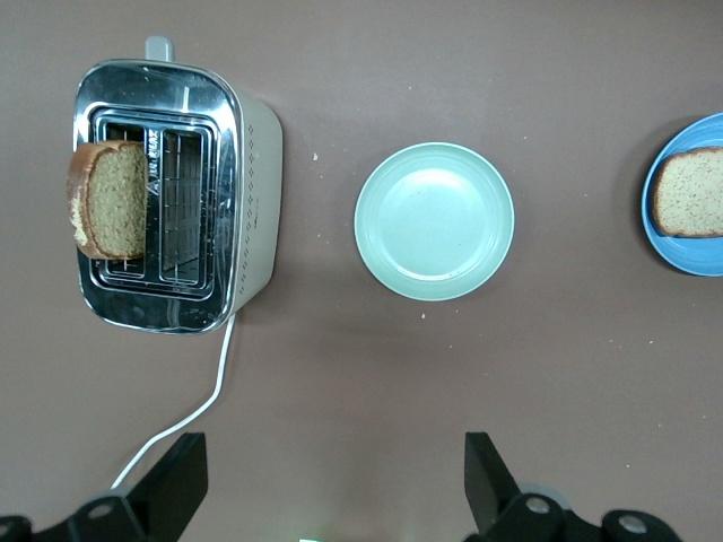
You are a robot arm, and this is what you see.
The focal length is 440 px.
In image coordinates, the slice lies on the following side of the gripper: left.
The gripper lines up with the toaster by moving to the left.
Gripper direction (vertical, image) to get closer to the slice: up.
